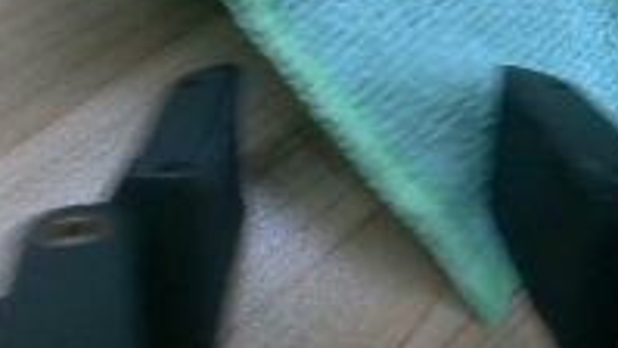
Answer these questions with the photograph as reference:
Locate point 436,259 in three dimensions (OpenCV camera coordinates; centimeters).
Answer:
(2.1, 1.4, 11.1)

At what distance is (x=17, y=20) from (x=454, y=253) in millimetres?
88

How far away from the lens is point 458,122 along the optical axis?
0.103 m

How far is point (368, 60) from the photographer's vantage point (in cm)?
10.1

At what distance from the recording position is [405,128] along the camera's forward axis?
0.329ft

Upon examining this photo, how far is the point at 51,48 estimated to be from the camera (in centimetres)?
12.2

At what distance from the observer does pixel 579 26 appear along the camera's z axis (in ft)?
0.380

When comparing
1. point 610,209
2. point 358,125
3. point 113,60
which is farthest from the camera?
point 113,60

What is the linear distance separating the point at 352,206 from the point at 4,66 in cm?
6.6

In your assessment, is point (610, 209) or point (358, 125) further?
point (358, 125)

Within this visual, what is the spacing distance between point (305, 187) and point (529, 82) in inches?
1.64

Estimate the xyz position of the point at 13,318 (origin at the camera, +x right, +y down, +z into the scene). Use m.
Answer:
(-0.026, 0.013, 0.061)

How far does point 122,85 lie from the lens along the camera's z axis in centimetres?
12.1

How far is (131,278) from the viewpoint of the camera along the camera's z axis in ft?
0.216

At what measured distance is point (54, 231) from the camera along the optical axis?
0.237 feet

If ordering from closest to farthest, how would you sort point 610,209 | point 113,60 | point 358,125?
point 610,209
point 358,125
point 113,60

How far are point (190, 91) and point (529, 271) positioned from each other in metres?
0.051

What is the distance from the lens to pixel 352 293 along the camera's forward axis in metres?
0.110

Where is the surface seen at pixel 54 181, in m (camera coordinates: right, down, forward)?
(-0.042, 0.001, 0.112)

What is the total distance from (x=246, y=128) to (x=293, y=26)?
0.092ft

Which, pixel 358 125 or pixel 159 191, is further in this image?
pixel 358 125

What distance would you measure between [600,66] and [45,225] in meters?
0.090
